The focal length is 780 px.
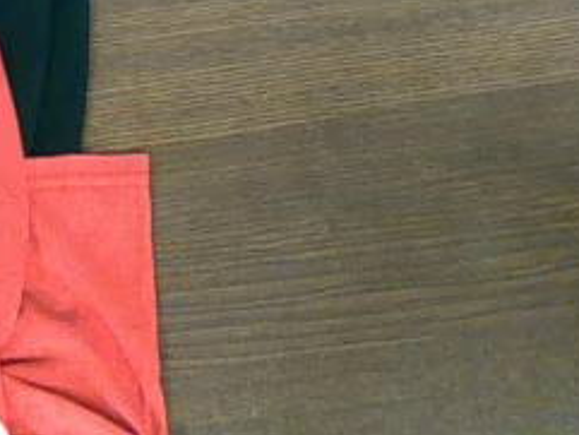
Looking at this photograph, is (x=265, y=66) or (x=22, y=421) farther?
(x=265, y=66)

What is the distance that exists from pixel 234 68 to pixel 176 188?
0.06 meters

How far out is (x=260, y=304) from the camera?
1.155ft

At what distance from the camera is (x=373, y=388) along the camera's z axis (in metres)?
0.34

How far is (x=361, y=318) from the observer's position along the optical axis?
1.145 feet

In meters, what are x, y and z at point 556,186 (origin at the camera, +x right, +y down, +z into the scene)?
(0.118, -0.014, 0.351)

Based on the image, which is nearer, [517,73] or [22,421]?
[22,421]

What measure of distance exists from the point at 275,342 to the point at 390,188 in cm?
8.6

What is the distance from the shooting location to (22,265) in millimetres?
341

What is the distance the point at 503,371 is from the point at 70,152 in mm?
218

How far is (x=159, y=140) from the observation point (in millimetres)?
363

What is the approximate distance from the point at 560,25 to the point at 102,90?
215 millimetres

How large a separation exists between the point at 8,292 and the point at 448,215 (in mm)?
197

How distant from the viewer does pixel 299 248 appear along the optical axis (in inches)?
13.94

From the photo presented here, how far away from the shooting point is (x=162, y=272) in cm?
35.6

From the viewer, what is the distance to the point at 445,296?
34.8cm

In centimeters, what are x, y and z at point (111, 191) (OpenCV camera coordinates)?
(-8.2, -1.2, 35.6)

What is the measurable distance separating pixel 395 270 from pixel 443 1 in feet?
0.42

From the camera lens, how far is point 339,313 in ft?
1.15

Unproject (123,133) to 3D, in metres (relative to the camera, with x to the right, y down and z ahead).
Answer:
(-0.078, -0.039, 0.365)

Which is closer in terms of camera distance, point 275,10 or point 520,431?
point 520,431
